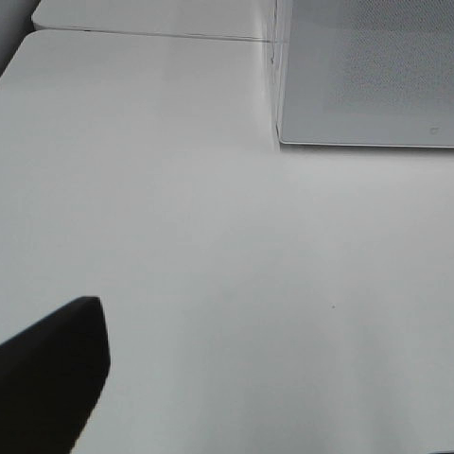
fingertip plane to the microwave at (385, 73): 38 cm
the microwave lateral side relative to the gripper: Right
